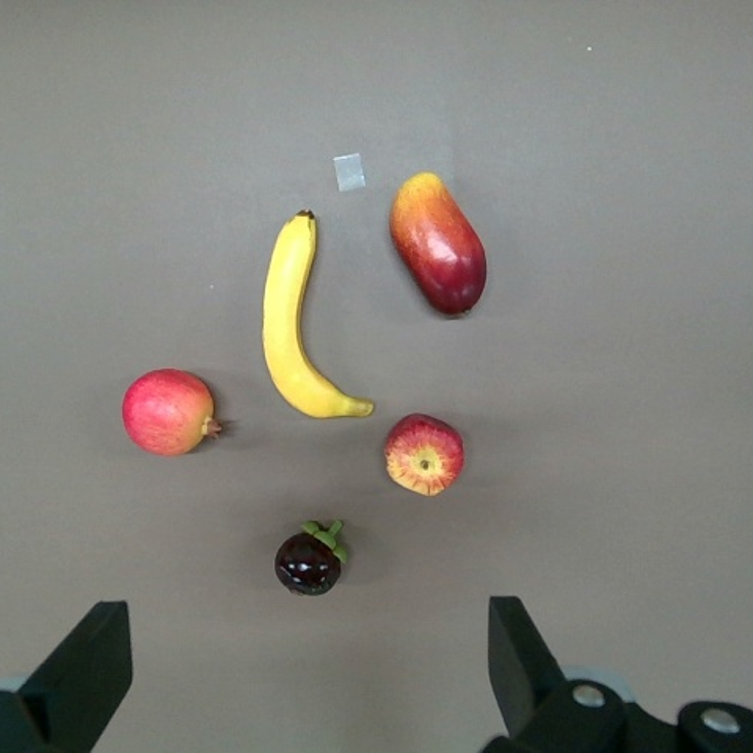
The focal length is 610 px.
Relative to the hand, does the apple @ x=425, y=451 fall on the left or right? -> right
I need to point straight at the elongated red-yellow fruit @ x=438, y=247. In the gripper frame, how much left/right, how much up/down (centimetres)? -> 8.0 centimetres right; 14.3 centimetres up
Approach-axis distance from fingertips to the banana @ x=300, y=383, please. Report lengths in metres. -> approximately 0.376 metres
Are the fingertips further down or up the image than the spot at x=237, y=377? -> down
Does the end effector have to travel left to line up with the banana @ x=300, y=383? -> yes
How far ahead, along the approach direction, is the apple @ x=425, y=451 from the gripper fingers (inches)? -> approximately 13.8 inches
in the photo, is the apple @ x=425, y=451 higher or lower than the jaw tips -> higher
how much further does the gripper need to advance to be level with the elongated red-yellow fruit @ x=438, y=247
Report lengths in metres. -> approximately 0.340 metres
